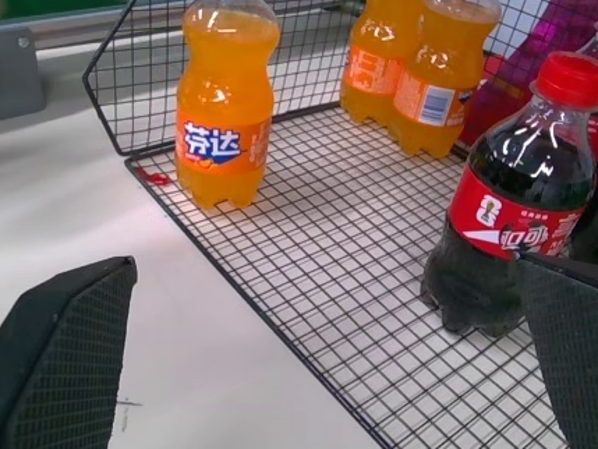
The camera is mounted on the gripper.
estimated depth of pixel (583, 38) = 0.445 metres
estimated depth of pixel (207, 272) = 0.327 metres
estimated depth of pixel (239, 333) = 0.294 metres
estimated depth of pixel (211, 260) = 0.336 metres
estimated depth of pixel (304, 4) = 0.586 metres
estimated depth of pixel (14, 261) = 0.310 metres
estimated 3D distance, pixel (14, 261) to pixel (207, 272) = 0.112 metres
